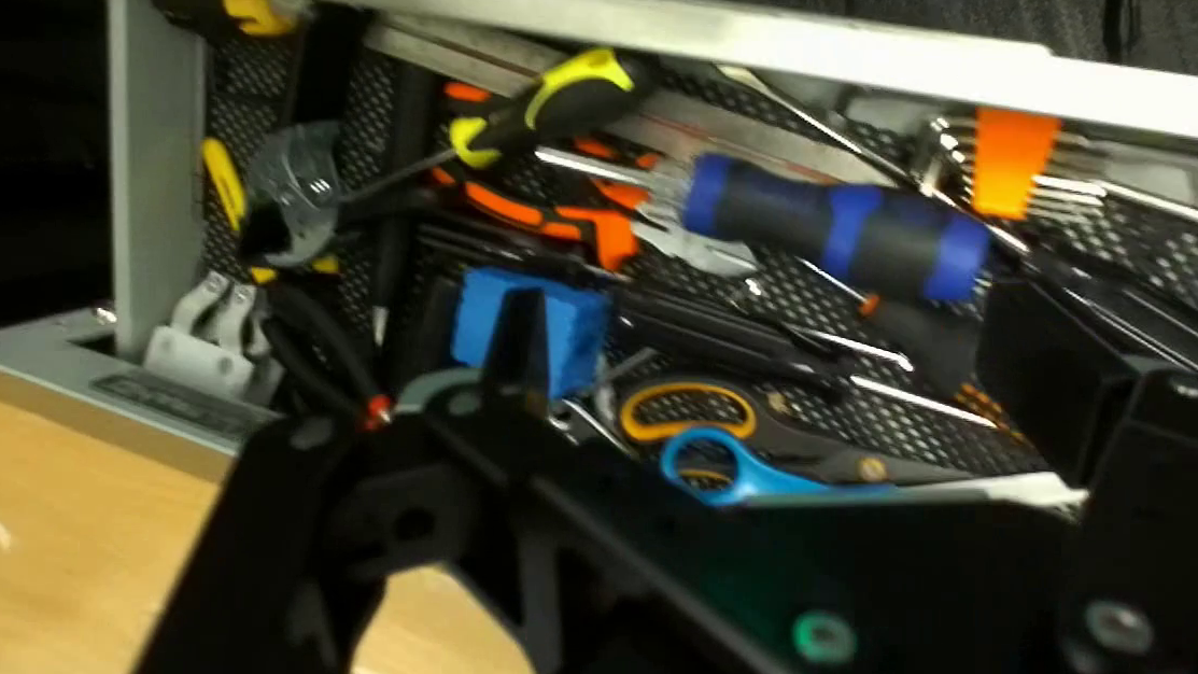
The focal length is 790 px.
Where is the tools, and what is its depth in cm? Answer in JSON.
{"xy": [853, 230], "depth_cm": 30.8}
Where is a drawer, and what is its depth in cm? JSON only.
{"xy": [820, 48], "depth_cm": 30.5}
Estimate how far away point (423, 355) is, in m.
0.39
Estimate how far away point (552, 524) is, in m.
0.09
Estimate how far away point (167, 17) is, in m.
0.40
